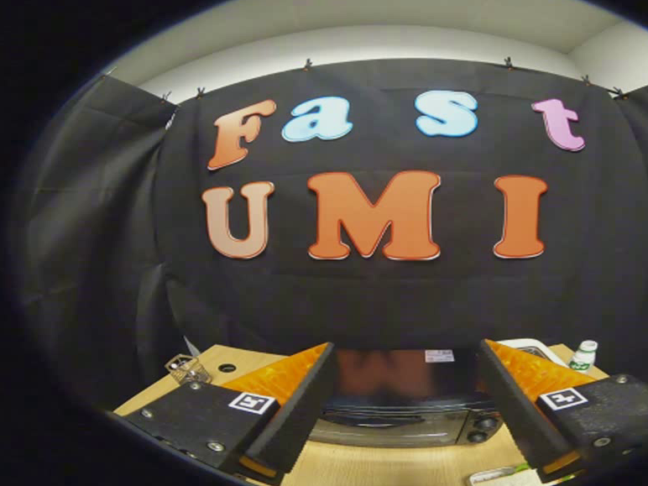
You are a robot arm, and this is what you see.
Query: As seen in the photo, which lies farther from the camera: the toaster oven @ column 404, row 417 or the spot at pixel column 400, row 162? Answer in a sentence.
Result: It's the spot at pixel column 400, row 162.
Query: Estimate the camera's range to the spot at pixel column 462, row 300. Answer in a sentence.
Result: Its depth is about 668 mm.
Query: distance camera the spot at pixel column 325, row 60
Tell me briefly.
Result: Roughly 783 mm.
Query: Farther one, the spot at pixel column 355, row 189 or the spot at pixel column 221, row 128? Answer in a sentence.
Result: The spot at pixel column 221, row 128 is further away.
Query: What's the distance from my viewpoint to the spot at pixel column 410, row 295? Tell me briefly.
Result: About 713 mm from the camera.
